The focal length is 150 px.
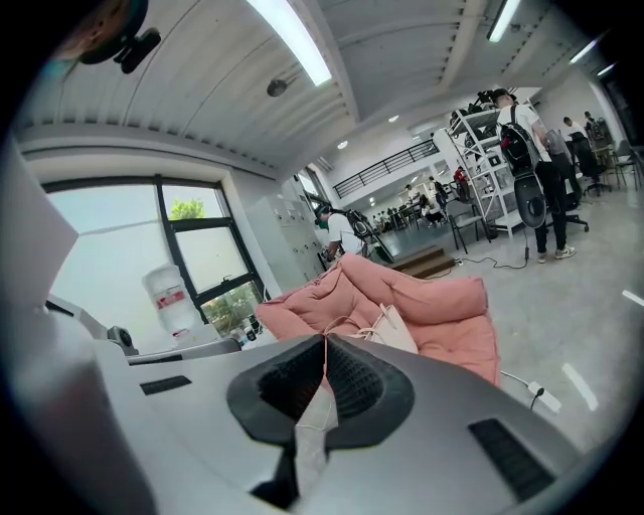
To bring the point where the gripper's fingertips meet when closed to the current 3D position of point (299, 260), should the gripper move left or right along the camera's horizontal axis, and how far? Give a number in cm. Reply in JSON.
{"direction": "left", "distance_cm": 31.8}

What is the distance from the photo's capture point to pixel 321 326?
0.60 metres

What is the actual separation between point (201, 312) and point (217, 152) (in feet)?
7.05

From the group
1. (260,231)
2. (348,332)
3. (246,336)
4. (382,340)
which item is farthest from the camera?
(260,231)

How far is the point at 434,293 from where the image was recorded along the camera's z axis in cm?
60.1

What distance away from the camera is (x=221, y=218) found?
6.158ft

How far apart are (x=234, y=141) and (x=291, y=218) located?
4.940ft

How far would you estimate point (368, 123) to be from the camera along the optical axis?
2.14m

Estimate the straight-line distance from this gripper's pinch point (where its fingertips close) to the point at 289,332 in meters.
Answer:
0.44

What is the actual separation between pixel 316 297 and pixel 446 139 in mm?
7582

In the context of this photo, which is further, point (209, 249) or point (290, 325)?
point (209, 249)

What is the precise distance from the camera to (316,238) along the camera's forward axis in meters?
2.57

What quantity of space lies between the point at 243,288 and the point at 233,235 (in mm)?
769

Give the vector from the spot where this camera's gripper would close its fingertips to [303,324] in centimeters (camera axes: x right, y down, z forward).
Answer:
(-7.3, 18.4, 43.4)

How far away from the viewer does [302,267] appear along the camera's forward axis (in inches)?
75.82

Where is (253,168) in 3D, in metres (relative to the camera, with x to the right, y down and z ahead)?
(-1.283, -1.661, 2.326)

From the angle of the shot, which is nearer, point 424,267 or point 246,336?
point 246,336

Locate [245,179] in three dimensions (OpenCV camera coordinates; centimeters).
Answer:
(-131.6, -134.9, 216.5)

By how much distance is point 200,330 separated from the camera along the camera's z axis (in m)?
0.82

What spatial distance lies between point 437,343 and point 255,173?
3.25 meters

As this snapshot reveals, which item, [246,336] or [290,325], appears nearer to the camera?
[290,325]

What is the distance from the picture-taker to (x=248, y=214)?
1929 millimetres

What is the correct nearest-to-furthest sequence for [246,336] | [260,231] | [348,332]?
[348,332]
[246,336]
[260,231]

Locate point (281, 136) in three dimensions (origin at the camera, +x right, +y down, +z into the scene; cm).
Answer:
(-72.9, -209.4, 207.4)

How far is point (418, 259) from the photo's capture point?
2235mm

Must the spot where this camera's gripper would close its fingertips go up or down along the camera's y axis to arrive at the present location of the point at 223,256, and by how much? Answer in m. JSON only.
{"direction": "up", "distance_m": 0.108}

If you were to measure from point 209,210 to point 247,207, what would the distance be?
55.1 centimetres
